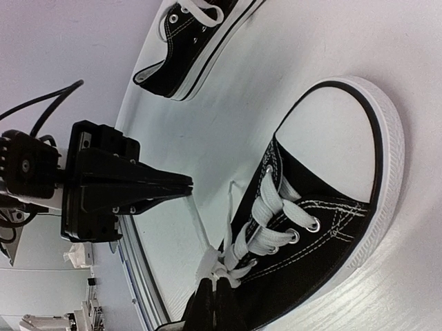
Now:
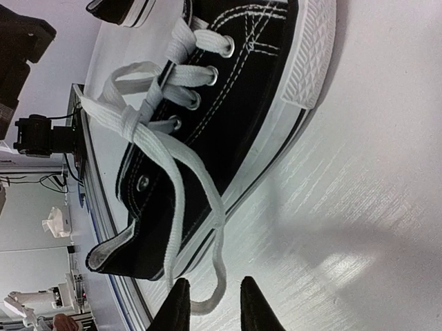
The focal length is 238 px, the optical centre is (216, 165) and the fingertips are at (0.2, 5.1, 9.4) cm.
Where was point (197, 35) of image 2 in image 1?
[285, 204]
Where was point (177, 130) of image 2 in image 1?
[255, 266]
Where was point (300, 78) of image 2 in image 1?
[362, 255]
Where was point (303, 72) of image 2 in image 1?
[365, 252]
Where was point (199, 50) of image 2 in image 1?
[285, 215]
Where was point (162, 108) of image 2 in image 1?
[246, 257]
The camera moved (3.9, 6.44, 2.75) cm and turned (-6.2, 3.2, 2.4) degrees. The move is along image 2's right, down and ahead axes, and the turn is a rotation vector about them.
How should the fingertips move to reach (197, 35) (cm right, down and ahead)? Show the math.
Match in image 1: (285, 204)
Lens distortion: too large to triangulate
Depth ≈ 9.5 cm
Right of the camera ≈ -0.8 cm
Down from the camera ≈ -5.8 cm
From the fingertips = (right, down, depth) - fingertips = (-0.8, -5.8, 9.5) - (0.2, 5.1, 9.4) = (-1.0, -10.9, 0.1) cm
Would the fingertips close on that exact spot? no
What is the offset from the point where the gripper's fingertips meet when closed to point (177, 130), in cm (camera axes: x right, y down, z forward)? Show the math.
Match in image 1: (255, 266)
Lens distortion: too large to triangulate
Depth ≈ 11.6 cm
Right of the camera = (x - centre x) × depth / focal length = (177 - 216) × 11.6 / 238 = -1.9 cm
Down from the camera = (y - centre y) × depth / focal length = (130 - 165) × 11.6 / 238 = -1.7 cm
From the fingertips = (right, down, depth) - fingertips = (-1.9, -1.7, 11.6) - (0.2, 5.1, 9.4) = (-2.1, -6.8, 2.2) cm
Would the fingertips close on that exact spot? no
